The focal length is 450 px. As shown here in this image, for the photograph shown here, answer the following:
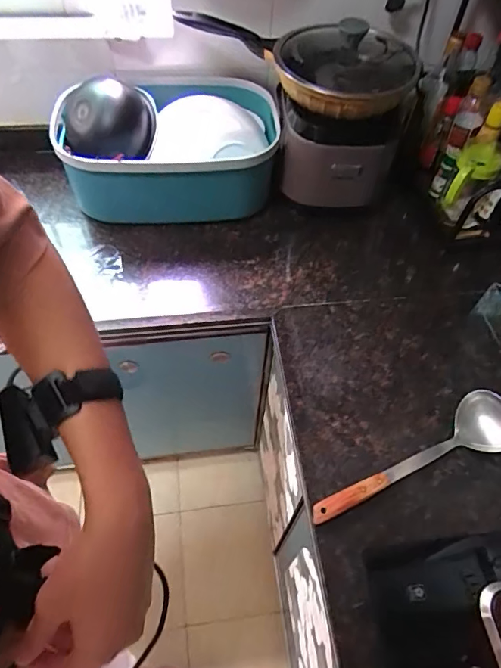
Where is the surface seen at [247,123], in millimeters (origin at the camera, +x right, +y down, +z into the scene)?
(-7, -418, 896)

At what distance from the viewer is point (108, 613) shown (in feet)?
1.045

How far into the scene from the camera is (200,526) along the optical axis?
4.386 feet

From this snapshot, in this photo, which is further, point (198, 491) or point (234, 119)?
point (198, 491)

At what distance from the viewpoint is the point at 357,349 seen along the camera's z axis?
0.777 meters

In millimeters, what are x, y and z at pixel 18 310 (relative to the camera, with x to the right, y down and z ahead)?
(-183, -18, 355)

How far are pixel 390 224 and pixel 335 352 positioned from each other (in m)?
0.520

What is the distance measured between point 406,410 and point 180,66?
0.847m

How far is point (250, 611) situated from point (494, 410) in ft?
3.032

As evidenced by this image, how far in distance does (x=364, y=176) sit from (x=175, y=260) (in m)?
0.394

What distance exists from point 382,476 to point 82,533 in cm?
44.5

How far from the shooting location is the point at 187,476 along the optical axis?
1404mm

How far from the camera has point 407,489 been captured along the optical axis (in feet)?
2.137

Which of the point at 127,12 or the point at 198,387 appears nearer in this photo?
the point at 127,12

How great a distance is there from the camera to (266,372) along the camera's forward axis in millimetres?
1056

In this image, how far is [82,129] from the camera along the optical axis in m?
0.843

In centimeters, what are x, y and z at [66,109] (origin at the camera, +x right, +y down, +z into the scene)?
(-35.3, -43.1, 86.3)

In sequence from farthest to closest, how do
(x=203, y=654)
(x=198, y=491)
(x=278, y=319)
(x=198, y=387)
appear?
1. (x=198, y=387)
2. (x=198, y=491)
3. (x=203, y=654)
4. (x=278, y=319)

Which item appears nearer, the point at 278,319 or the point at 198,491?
the point at 278,319

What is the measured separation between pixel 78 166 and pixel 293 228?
16.40 inches

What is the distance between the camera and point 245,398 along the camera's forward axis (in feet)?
5.094

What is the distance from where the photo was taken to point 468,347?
810 millimetres

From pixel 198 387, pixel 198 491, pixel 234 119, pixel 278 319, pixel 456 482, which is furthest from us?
pixel 198 387
